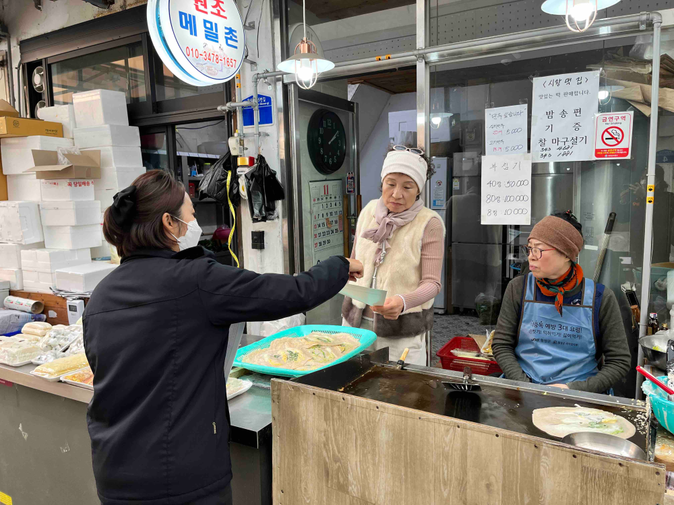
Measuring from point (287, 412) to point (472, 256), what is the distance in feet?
7.62

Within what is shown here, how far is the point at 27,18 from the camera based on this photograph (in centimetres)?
532

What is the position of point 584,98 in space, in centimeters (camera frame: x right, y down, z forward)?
(146, -91, 288)

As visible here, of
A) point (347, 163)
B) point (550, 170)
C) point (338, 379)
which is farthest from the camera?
point (347, 163)

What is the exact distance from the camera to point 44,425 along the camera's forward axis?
2348 millimetres

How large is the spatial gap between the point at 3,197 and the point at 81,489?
11.1 feet

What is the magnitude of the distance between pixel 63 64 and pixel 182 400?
17.4 ft

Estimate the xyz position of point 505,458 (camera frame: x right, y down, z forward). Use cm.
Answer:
(40, 49, 115)

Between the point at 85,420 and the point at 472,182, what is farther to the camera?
the point at 472,182

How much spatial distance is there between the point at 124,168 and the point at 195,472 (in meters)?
3.76

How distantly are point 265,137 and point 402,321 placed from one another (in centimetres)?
223

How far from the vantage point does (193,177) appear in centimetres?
534

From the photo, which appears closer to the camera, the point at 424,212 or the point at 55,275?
the point at 424,212

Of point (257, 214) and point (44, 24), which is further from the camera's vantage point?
point (44, 24)

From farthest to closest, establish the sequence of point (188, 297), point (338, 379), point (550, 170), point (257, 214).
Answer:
point (257, 214), point (550, 170), point (338, 379), point (188, 297)

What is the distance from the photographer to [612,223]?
2.92m

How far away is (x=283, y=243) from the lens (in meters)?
4.05

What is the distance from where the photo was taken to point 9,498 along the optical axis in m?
2.60

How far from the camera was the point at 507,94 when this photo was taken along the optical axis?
313 centimetres

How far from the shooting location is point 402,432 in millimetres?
1286

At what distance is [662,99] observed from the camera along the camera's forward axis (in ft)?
8.93

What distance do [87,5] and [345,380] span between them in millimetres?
4997

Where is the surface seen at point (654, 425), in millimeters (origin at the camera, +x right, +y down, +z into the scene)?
(885, 484, 1367)
